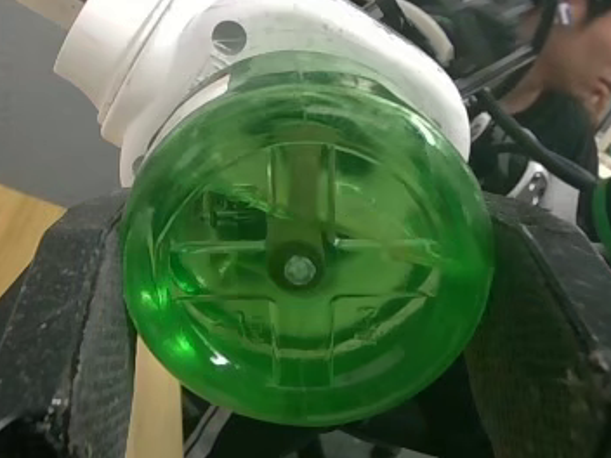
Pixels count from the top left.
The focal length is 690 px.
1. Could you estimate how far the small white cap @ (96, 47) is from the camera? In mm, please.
The depth is 121 mm.
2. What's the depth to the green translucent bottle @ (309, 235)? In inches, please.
It's roughly 3.2 in from the lens.
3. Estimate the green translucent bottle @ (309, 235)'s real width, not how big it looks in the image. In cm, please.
About 4.2 cm across.
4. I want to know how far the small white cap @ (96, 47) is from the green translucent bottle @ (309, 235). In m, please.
Roughly 0.058 m in a straight line.
